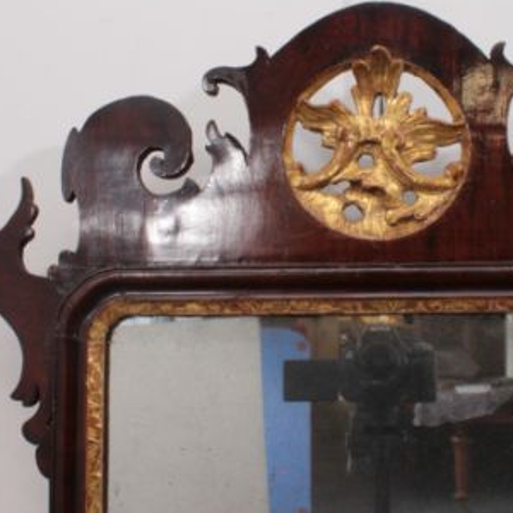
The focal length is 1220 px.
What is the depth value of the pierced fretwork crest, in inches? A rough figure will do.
About 31 in.
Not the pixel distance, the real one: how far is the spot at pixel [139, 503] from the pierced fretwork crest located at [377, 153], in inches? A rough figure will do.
About 11 in.
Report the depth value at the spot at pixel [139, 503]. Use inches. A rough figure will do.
About 31 in.
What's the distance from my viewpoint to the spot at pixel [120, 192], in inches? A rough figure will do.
About 31 in.
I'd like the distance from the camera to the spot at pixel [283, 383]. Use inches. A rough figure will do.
About 31 in.
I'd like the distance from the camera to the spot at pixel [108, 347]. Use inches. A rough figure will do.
About 31 in.
